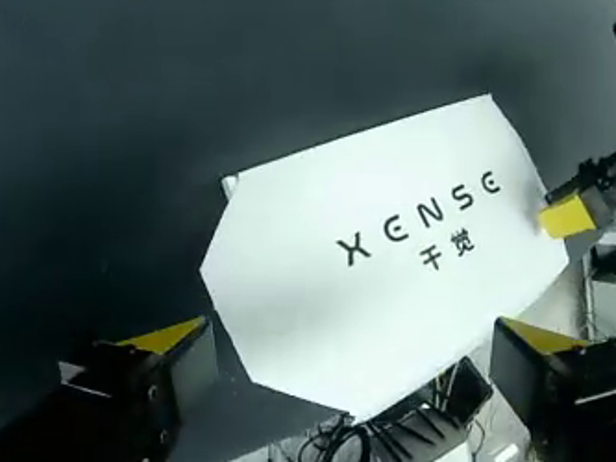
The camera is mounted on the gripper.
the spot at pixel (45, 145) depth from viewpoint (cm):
20.1
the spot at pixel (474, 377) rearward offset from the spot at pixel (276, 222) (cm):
97.0
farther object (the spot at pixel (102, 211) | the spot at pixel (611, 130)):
spot at pixel (611, 130)
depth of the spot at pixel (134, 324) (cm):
22.6
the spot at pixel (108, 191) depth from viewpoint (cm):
21.7
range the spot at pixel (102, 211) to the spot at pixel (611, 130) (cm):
55.1
